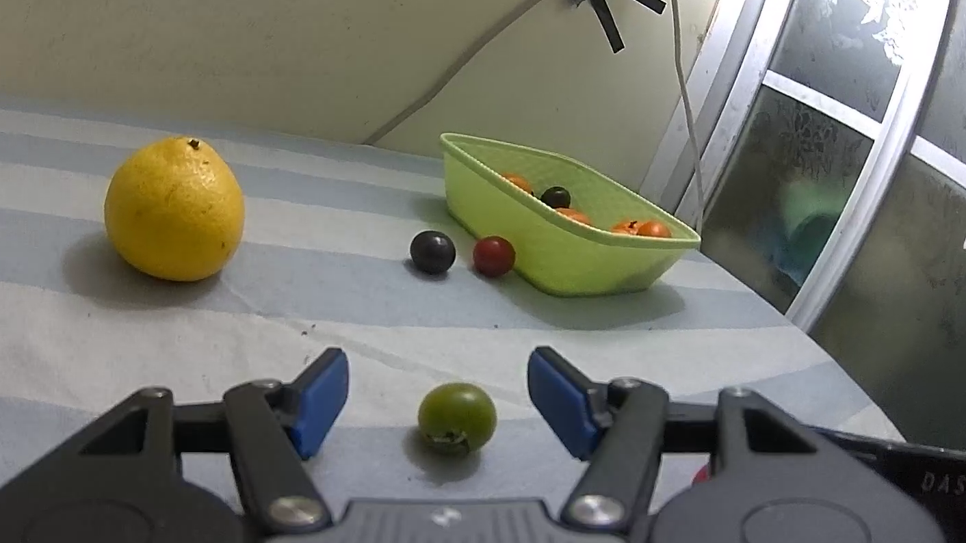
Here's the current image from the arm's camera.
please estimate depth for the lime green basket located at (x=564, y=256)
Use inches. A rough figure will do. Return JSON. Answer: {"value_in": 12}
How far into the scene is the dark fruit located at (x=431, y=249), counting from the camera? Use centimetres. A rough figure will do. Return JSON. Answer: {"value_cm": 29}
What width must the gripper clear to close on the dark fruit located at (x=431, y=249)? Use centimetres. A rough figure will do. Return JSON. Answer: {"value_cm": 3}
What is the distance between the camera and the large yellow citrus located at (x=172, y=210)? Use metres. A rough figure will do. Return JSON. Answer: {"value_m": 0.18}
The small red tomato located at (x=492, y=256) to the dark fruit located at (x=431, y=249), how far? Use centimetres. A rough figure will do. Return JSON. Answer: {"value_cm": 4}
